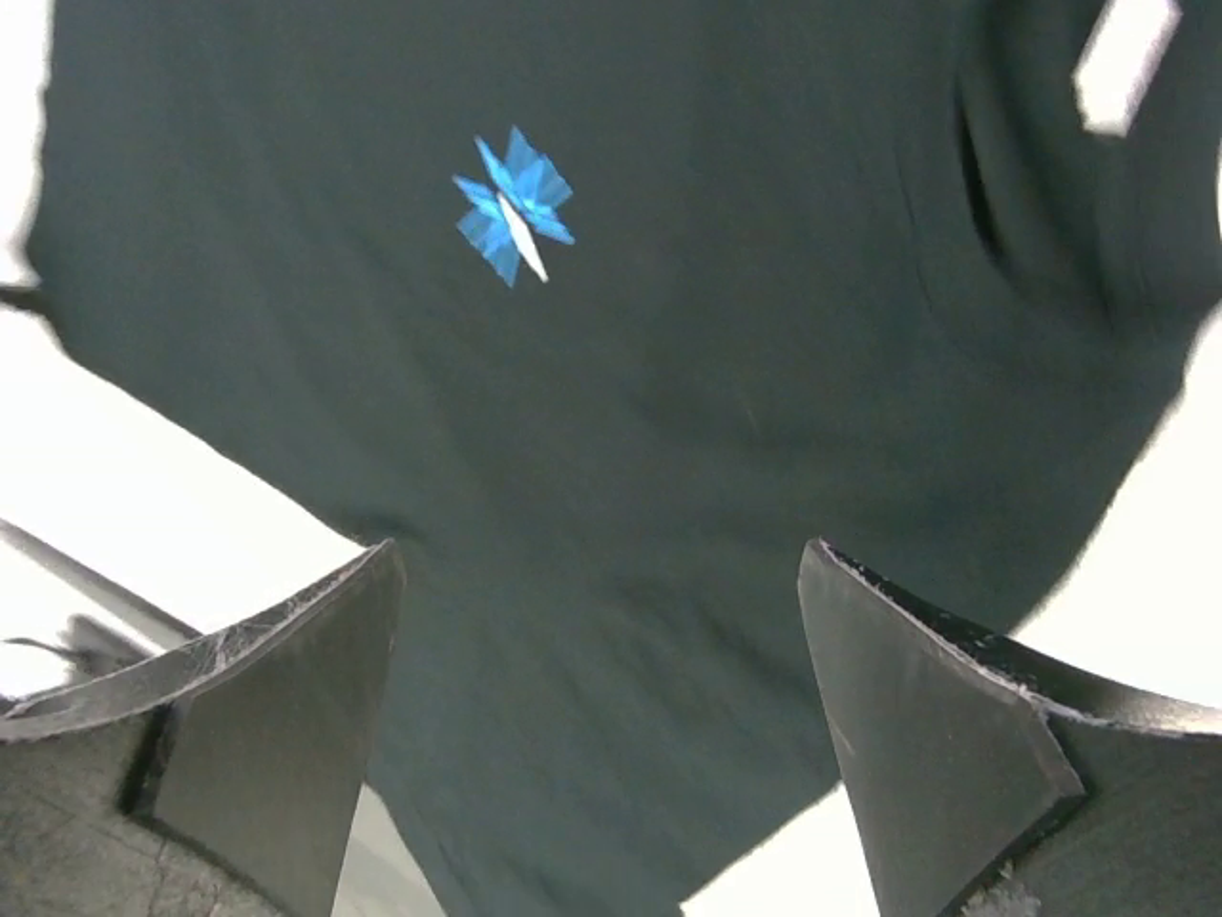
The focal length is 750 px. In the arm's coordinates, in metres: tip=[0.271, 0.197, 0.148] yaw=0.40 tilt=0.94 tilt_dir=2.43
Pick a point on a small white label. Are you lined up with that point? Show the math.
Small white label: at (1135, 29)
Spot straight below the gripper: (801, 500)
Gap right in the picture ≈ 0.094 m
Gap up in the picture ≈ 0.135 m
Picture right, in the arm's axes = (cos(yaw), sin(yaw)) = (cos(0.40), sin(0.40)) = (0.921, 0.389)
Picture up, in the arm's axes = (-sin(yaw), cos(yaw)) = (-0.389, 0.921)
Move = gap right · picture right + gap up · picture up = 0.094 · (0.921, 0.389) + 0.135 · (-0.389, 0.921) = (0.034, 0.161) m
Target = tip + move = (0.271, 0.197) + (0.034, 0.161) = (0.305, 0.358) m
Length of the move = √(0.034² + 0.161²) = 0.165 m
Lined up (within 0.02 m)? 0.165 ≥ 0.02, so no
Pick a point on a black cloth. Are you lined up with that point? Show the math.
Black cloth: at (867, 306)
Spot straight below the gripper: (801, 500)
Gap right in the picture ≈ 0.024 m
Gap up in the picture ≈ 0.066 m
Picture right, in the arm's axes = (cos(yaw), sin(yaw)) = (cos(0.40), sin(0.40)) = (0.921, 0.389)
Picture up, in the arm's axes = (-sin(yaw), cos(yaw)) = (-0.389, 0.921)
Move = gap right · picture right + gap up · picture up = 0.024 · (0.921, 0.389) + 0.066 · (-0.389, 0.921) = (-0.004, 0.070) m
Target = tip + move = (0.271, 0.197) + (-0.004, 0.070) = (0.267, 0.267) m
Length of the move = √((-0.004)² + 0.070²) = 0.070 m
Lined up (within 0.02 m)? 0.070 ≥ 0.02, so no
